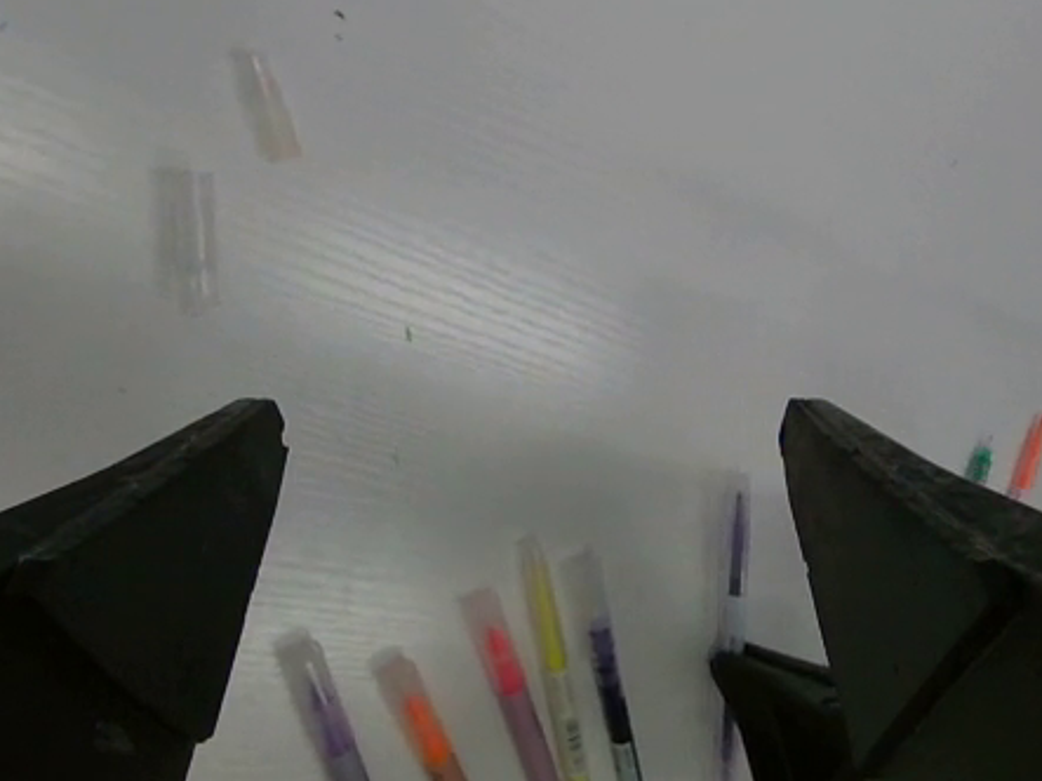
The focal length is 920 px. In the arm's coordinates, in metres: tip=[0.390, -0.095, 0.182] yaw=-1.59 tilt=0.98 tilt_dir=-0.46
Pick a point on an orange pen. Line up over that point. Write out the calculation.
Orange pen: at (401, 678)
Going straight down, the gripper lands at: (266, 348)
Error right in the picture ~ 0.045 m
Error up in the picture ~ -0.119 m
Picture right, in the arm's axes = (cos(yaw), sin(yaw)) = (cos(-1.59), sin(-1.59)) = (-0.019, -1.000)
Picture up, in the arm's axes = (-sin(yaw), cos(yaw)) = (1.000, -0.019)
Move = error right * picture right + error up * picture up = 0.045 * (-0.019, -1.000) + (-0.119) * (1.000, -0.019) = (-0.120, -0.043) m
New position = tip + move = (0.390, -0.095) + (-0.120, -0.043) = (0.270, -0.138) m
Length of the move = sqrt((-0.120)**2 + (-0.043)**2) = 0.127 m
Lined up already (within 0.02 m)? 0.127 >= 0.02, so no
